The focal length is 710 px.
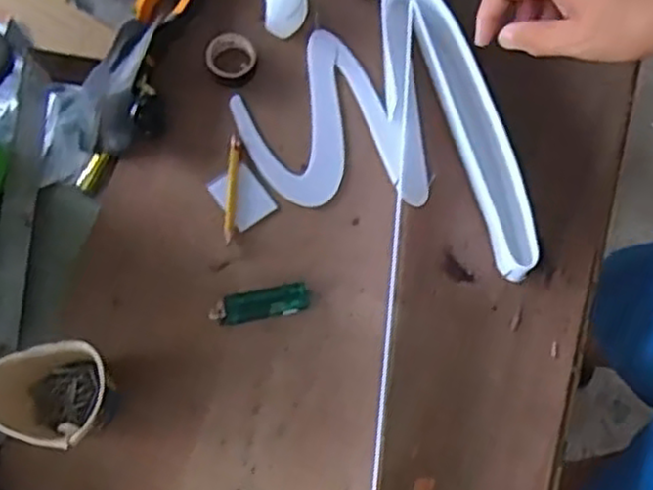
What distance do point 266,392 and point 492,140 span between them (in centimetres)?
28.5

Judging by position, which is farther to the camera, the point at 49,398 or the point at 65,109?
the point at 65,109

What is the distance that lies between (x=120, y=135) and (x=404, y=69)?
0.26 metres

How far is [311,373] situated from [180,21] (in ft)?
1.10

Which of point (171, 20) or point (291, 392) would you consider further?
point (171, 20)

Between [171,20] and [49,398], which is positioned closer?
[49,398]

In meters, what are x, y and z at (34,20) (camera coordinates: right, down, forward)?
(-0.275, -0.212, 0.672)

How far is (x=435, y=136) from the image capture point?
2.084 ft

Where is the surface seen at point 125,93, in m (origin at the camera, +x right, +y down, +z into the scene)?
(-0.173, -0.131, 0.617)

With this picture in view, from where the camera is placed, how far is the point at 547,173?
0.62 metres

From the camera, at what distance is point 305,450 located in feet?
1.86

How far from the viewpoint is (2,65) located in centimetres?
66.4

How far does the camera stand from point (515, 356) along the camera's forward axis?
591mm

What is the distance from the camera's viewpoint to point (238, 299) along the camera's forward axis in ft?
1.93

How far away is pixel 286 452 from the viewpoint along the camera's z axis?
1.846 feet

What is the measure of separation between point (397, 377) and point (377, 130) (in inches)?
8.50

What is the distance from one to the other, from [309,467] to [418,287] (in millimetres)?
172

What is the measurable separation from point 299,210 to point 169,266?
0.12m

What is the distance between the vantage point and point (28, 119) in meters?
0.63

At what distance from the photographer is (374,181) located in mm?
624

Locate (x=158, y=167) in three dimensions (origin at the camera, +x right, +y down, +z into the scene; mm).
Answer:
(-146, -67, 623)
